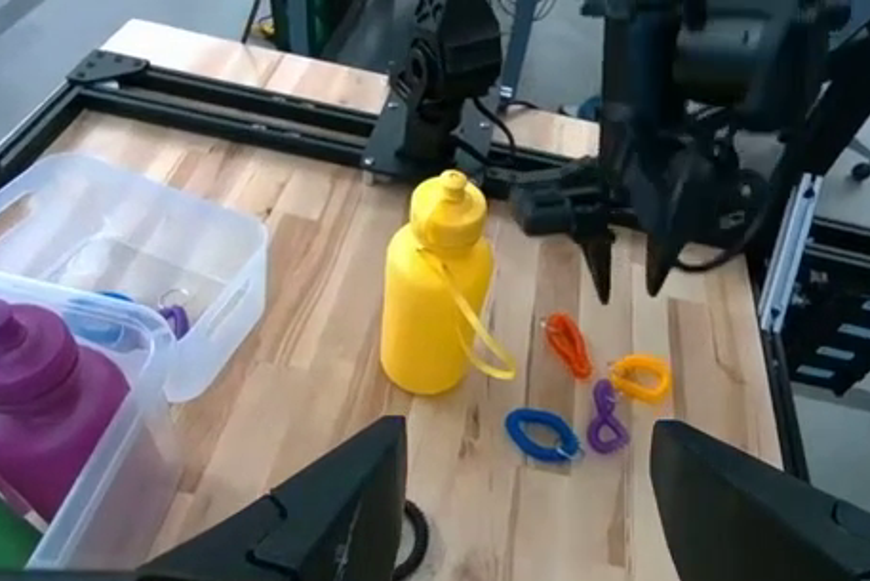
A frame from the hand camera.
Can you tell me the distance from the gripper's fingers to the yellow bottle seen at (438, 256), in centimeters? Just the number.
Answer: 30
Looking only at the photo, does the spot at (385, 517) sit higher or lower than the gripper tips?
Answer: Lower.
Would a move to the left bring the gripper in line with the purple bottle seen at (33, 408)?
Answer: Yes.
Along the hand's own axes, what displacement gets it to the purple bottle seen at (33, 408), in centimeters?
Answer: left: 22, down: 7, forward: 16
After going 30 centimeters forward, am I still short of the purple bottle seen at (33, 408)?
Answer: No.
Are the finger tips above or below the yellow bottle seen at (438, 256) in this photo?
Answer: Below.
